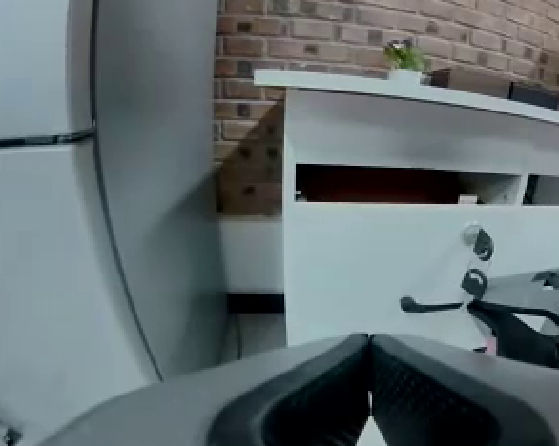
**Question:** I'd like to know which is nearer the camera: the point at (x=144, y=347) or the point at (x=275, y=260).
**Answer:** point at (x=144, y=347)

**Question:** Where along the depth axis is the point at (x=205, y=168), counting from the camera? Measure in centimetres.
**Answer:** 73.9

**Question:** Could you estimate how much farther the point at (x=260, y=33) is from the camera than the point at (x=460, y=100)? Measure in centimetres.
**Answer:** 49.7

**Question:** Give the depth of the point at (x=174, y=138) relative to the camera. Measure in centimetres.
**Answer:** 52.9

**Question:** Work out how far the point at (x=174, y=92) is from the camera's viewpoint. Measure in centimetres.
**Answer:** 49.9

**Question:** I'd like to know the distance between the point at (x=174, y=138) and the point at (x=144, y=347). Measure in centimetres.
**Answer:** 34.7

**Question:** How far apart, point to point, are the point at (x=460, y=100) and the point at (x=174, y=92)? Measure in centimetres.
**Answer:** 46.8

